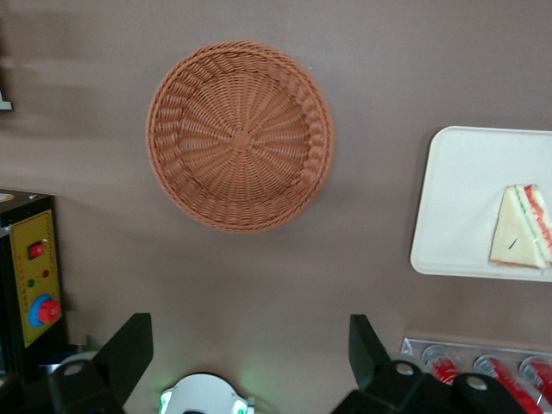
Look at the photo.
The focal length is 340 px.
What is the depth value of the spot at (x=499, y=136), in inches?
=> 21.5 inches
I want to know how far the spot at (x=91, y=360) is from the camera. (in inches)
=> 4.4 inches
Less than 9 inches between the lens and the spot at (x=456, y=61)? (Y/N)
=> N
